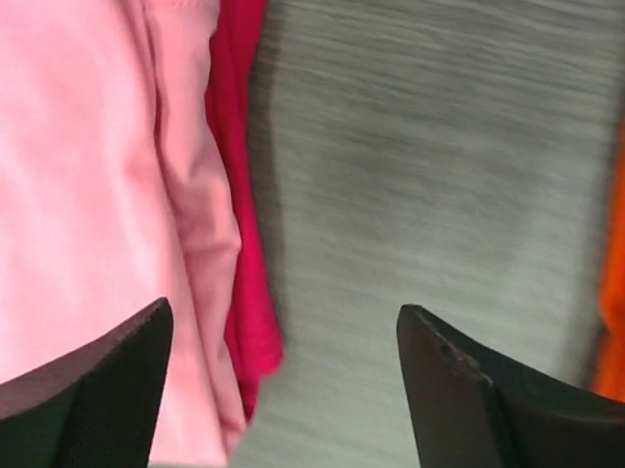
**Question:** Is the closest approach of the TCP's axis to the pink t-shirt at pixel (60, 191) within 5 cm?
**Answer:** No

**Question:** The pink t-shirt at pixel (60, 191) — how far ahead of the fingertips along the approach axis, in cm? Leave out the unit.
**Answer:** 4

